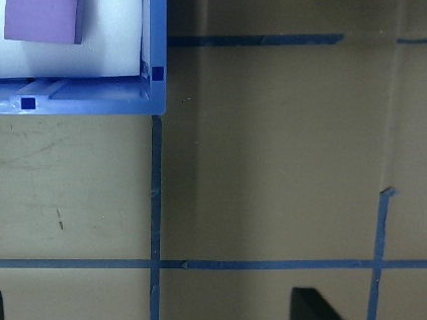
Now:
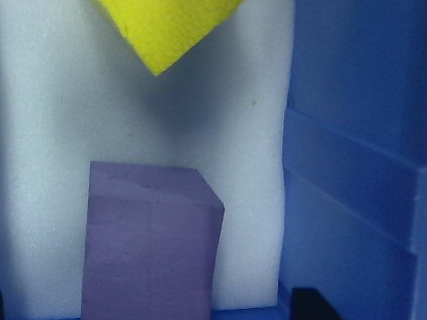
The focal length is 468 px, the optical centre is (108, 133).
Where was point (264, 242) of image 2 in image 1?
[127, 24]
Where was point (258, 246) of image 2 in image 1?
[124, 26]
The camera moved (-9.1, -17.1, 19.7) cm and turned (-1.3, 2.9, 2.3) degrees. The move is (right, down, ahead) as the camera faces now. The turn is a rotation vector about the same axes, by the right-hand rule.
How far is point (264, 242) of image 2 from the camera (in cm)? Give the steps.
Match in image 1: (127, 24)
Lens distortion: small
Without the rotation = (127, 24) rotated by (1.3, -2.9, -2.3) degrees = (99, 13)
Disparity in y = 13 − 242 = -229 px
Pixels from centre = 13 − 133 = -120 px
Depth = (focal length × move down − pixels from centre × move ahead) / disparity = (468 × (-17.1) − (-120) × 19.7) / (-229) = (-8002.8 − (-2364)) / (-229) = -5638.8 / (-229) = 24.6 cm
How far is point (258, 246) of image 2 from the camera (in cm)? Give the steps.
Match in image 1: (124, 26)
Lens distortion: small
Without the rotation = (124, 26) rotated by (1.3, -2.9, -2.3) degrees = (96, 15)
Disparity in y = 15 − 246 = -231 px
Pixels from centre = 15 − 133 = -118 px
Depth = (focal length × move down − pixels from centre × move ahead) / disparity = (468 × (-17.1) − (-118) × 19.7) / (-231) = (-8002.8 − (-2324.6)) / (-231) = -5678.2 / (-231) = 24.6 cm
